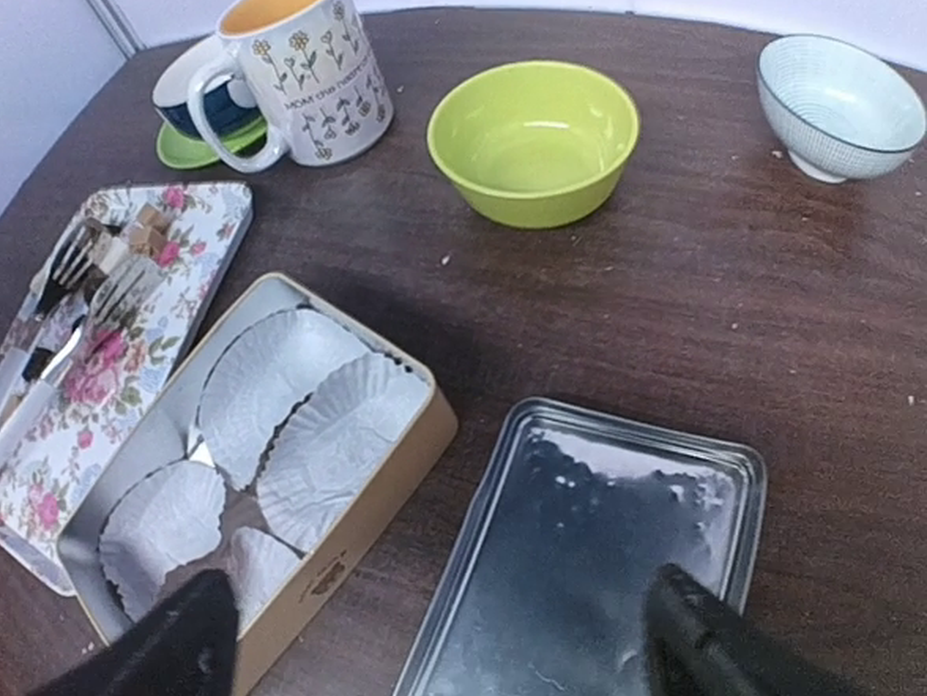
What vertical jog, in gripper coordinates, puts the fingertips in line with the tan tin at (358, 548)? Down: 9.0 cm
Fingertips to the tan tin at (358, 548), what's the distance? Around 13.4 cm
